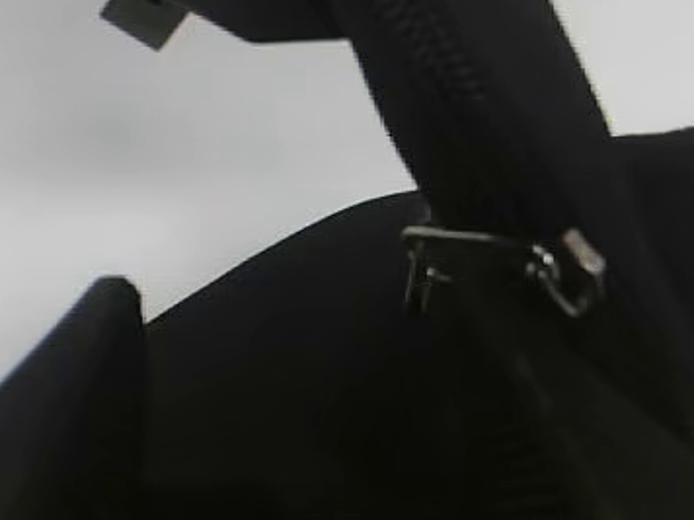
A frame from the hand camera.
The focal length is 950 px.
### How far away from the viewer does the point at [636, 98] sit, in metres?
The camera is 0.325 metres from the point at [636, 98].

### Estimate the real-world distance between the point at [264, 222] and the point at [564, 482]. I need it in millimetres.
Best guess: 206 millimetres.

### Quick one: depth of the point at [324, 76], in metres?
Somewhere near 0.294 metres.

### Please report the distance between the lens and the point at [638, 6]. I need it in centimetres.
The point at [638, 6] sits about 33.1 centimetres away.

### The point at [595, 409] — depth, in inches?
I'd say 3.5 inches.

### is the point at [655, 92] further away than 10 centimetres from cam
yep

